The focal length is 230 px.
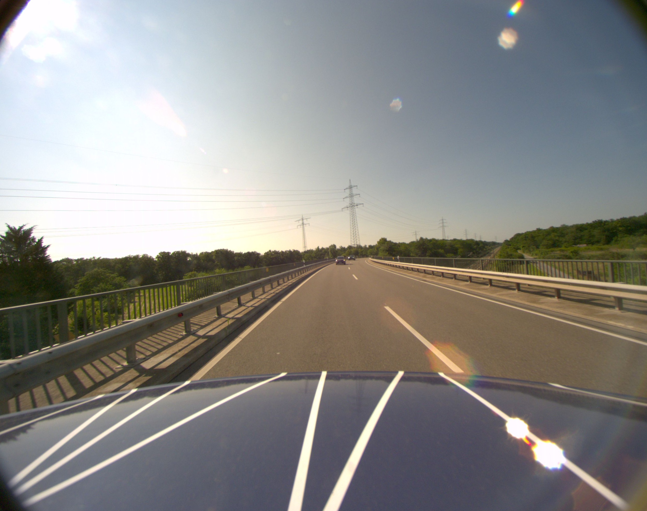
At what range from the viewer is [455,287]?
403 inches

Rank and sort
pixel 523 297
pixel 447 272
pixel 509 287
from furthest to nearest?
pixel 447 272 > pixel 509 287 > pixel 523 297

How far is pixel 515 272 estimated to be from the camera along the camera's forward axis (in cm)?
885

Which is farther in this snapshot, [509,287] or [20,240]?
[20,240]

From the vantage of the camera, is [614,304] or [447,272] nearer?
[614,304]

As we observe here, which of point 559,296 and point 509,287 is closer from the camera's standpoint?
point 559,296

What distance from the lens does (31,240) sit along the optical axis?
74.0ft

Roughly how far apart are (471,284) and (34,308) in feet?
118

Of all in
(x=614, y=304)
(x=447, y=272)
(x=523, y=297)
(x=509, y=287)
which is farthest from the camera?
(x=447, y=272)

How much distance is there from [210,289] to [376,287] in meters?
7.65

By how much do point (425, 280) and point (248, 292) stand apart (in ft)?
33.5

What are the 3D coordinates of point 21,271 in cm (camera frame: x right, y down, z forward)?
(-2839, 125, 2126)

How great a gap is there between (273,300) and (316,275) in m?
11.3

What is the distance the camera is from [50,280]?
22.9 m

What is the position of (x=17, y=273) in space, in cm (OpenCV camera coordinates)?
(-2865, 146, 2120)

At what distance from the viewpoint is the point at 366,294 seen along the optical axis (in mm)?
9716

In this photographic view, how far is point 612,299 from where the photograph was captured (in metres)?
4.80

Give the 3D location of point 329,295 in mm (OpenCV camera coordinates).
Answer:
(215, 1600, 9715)

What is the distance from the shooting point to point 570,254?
73.4m

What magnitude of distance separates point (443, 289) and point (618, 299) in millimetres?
5484

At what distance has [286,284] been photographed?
13.8 m

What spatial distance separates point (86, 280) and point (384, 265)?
326 feet

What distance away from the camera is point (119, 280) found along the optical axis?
79.1 meters
